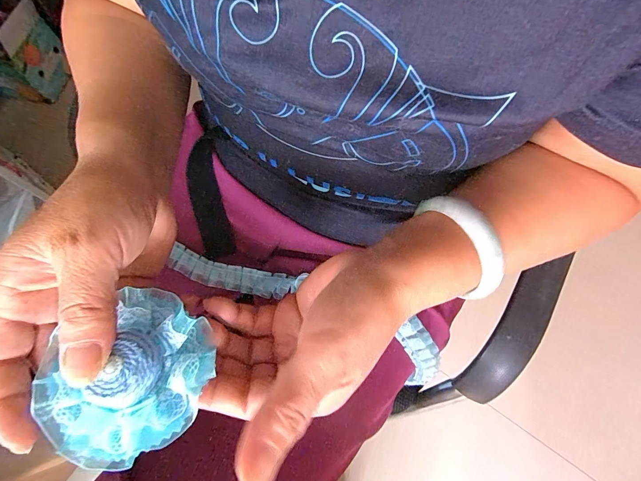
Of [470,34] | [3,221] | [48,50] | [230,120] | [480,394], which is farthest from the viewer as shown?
[48,50]

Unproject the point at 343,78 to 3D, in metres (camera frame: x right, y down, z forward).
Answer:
(0.012, -0.086, 0.174)

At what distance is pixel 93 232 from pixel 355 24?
159 millimetres

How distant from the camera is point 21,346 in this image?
16.0 centimetres

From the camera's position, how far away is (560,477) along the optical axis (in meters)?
0.797

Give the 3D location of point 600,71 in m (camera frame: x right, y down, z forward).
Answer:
(0.111, -0.067, 0.127)

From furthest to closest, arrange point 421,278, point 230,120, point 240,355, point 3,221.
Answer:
point 3,221 > point 230,120 > point 240,355 > point 421,278

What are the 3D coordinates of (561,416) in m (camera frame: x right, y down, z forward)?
(0.645, 0.469, 0.891)

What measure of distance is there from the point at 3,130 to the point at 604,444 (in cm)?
203.4

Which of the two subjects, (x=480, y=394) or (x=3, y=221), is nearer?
(x=480, y=394)

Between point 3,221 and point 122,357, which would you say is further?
point 3,221

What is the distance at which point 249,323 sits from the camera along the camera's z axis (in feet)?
0.688

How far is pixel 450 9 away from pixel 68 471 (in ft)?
3.301

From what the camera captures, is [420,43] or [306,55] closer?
[420,43]

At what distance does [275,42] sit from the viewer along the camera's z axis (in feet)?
0.587

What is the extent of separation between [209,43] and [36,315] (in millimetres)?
168

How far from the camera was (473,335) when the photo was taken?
0.335 metres

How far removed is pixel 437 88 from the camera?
0.158 meters

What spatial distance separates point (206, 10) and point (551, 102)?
0.178 metres

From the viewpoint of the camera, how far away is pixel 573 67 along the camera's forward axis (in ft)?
0.431

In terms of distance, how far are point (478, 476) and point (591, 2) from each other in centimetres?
93.9

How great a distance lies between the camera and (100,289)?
15.2cm

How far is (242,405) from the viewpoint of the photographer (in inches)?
6.86
